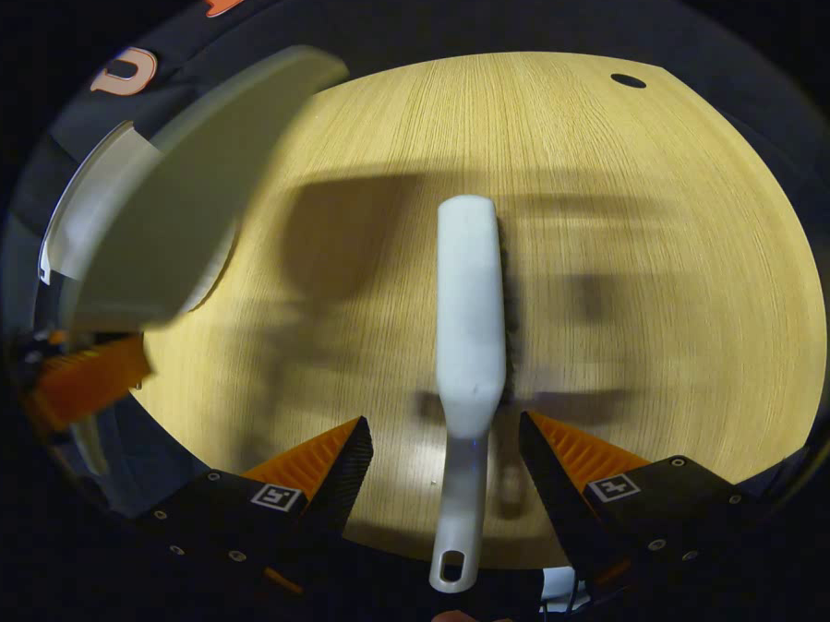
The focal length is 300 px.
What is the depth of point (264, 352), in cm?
23.6
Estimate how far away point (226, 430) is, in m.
0.23
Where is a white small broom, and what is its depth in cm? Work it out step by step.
Location: (468, 327)
Opposite edges: (437, 394), (502, 395)
Span in pixels = sqrt((502 - 437)^2 + (395 - 394)^2) = 65 px
True span ≈ 3.2 cm
Depth = focal length * true span / span in pixels = 300 * 3.2 / 65 = 14.8 cm
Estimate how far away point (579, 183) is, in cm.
19.5
